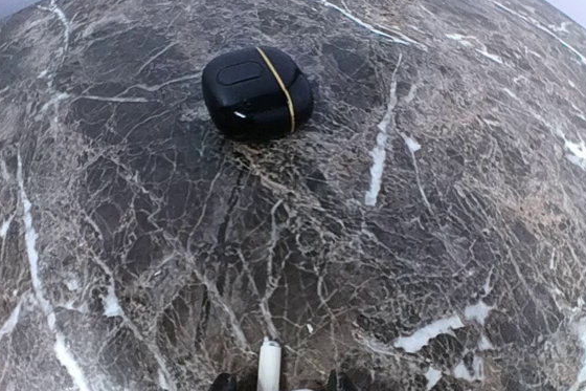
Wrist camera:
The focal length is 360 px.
The width of the black case is 4.4 centimeters.
The distance between the camera and the black case comes out to 13.9 centimeters.
